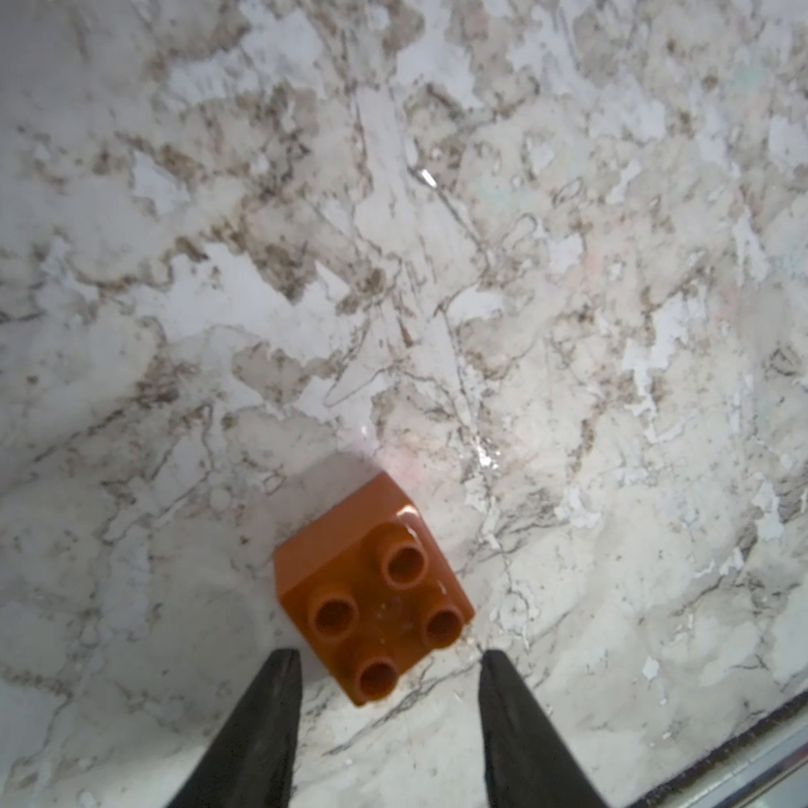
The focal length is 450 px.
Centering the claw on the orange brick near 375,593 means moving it 1mm left and 16mm up.
